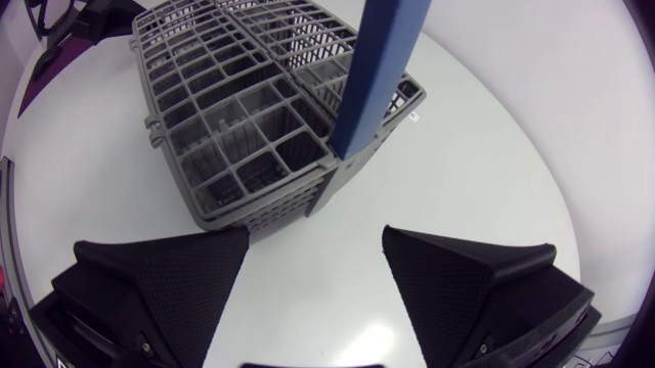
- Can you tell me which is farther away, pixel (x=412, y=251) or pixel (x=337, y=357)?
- pixel (x=337, y=357)
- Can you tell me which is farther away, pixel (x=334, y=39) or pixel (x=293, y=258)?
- pixel (x=293, y=258)
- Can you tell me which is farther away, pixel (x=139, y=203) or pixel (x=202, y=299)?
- pixel (x=139, y=203)
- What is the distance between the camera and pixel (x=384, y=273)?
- 0.198 meters
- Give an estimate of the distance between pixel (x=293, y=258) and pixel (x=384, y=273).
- 0.087 meters
